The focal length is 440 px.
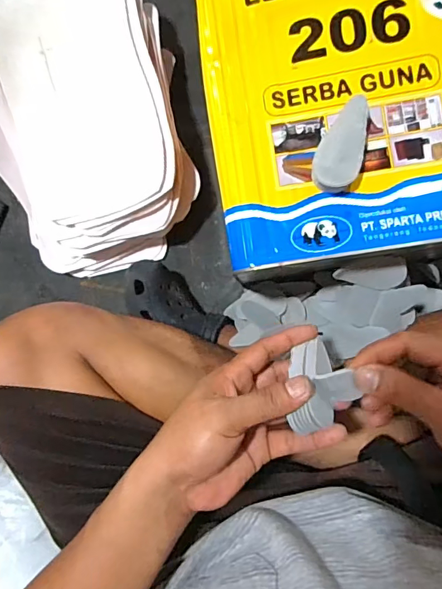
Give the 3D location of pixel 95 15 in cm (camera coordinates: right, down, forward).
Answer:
(-15.3, -33.8, 52.5)

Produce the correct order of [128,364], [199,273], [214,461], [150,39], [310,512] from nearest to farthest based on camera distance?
[214,461] < [310,512] < [128,364] < [150,39] < [199,273]

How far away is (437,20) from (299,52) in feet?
0.35

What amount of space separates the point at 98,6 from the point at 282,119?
0.32m

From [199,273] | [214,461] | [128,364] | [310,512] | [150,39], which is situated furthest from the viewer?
[199,273]

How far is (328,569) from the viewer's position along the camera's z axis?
298 millimetres

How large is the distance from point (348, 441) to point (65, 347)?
0.989ft

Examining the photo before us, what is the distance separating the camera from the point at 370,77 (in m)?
0.36

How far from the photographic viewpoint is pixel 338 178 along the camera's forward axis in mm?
337

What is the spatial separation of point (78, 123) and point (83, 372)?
334 mm

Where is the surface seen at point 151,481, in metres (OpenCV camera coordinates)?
(-0.049, 0.130, 0.300)

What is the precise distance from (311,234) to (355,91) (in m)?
0.12

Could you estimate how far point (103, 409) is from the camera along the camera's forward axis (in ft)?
1.22

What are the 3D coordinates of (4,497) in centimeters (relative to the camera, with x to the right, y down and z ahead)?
(-25.0, 23.3, 48.9)

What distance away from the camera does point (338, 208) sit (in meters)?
0.36

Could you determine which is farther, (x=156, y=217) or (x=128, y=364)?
(x=156, y=217)

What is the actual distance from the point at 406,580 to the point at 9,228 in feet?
2.00

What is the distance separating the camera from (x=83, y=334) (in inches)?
15.49

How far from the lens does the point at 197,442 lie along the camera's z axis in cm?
29.3

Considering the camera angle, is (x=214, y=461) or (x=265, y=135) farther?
(x=265, y=135)

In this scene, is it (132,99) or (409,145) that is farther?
(132,99)

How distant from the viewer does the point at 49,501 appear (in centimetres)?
39.2

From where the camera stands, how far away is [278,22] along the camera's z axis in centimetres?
37.0
